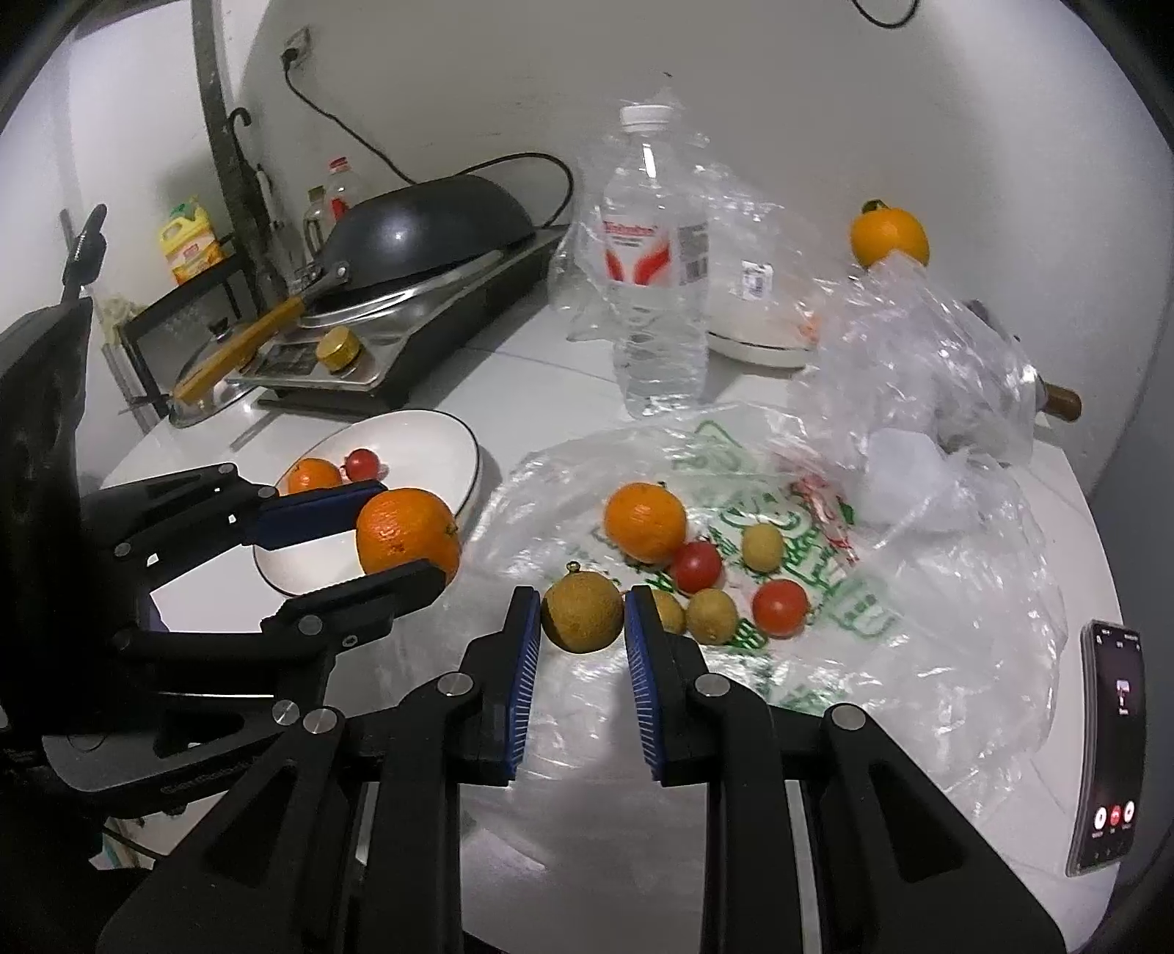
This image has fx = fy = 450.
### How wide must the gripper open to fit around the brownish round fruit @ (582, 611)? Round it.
0.02 m.

